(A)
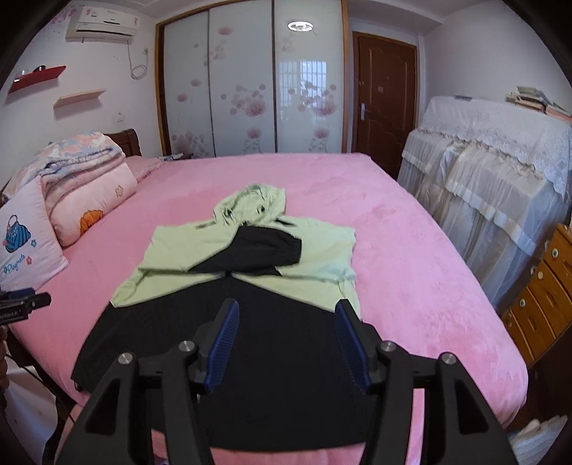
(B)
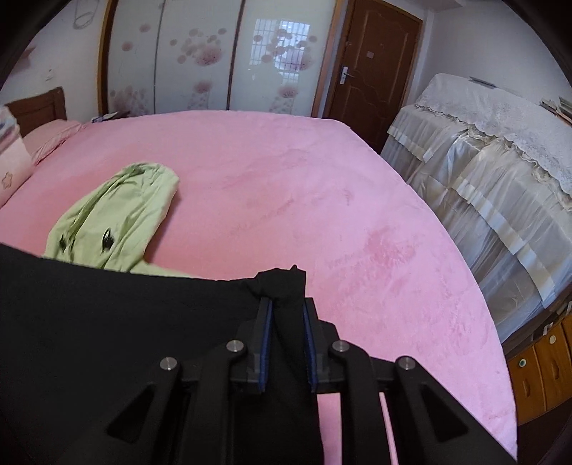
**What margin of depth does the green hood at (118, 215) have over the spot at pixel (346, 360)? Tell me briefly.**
Just about 196 millimetres.

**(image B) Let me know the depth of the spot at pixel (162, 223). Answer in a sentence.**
The spot at pixel (162, 223) sits about 297 millimetres away.

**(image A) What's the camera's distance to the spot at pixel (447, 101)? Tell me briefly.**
Depth: 1166 millimetres.

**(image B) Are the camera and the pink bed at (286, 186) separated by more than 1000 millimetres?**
No.

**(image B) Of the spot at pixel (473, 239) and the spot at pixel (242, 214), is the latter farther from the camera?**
No.

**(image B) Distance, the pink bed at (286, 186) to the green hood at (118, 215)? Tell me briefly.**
About 311 millimetres.

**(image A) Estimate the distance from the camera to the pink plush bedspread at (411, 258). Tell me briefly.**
502 millimetres from the camera.

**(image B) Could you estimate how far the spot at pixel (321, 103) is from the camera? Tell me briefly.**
1629 millimetres from the camera.

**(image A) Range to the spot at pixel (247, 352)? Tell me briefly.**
Looks like 322 millimetres.

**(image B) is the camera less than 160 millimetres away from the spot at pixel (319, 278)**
No.

